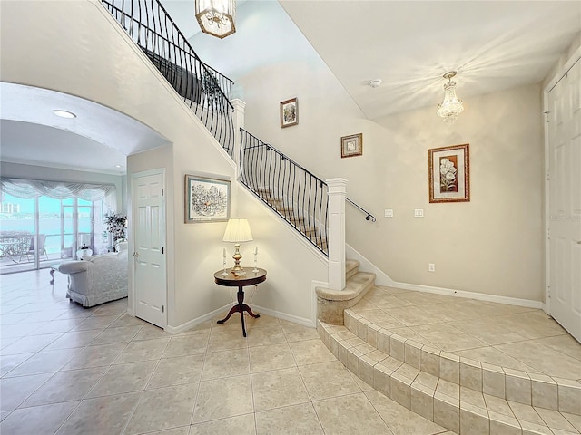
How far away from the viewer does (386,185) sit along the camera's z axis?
12.3 feet

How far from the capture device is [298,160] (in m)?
4.61

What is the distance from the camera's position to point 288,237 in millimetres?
3311

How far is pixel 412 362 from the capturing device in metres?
2.06

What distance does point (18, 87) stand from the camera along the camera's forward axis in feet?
5.94

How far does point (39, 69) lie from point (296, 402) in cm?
325

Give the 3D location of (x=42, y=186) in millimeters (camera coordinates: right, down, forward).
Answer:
(-6835, -862, 6566)

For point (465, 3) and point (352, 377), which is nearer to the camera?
point (465, 3)

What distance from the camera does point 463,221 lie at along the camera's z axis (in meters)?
3.24

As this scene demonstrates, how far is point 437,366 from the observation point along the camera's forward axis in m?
1.94

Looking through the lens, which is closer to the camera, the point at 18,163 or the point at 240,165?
the point at 240,165

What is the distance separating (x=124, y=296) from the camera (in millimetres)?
4316

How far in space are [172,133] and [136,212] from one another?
4.45 ft

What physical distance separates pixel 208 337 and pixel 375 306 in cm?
206

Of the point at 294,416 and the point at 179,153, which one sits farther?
the point at 179,153

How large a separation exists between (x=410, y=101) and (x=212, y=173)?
2916mm

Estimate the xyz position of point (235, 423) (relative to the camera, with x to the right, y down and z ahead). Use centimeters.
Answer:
(-40, 150, 173)

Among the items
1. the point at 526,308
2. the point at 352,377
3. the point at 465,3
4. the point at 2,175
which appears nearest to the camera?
the point at 465,3

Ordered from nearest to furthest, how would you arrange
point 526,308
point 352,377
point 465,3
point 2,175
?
point 465,3, point 352,377, point 526,308, point 2,175

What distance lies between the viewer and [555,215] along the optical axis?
253 cm

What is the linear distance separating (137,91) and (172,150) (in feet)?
2.26

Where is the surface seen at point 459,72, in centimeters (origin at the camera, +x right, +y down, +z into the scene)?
(186, -160, 262)

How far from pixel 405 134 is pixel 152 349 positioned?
4342 mm
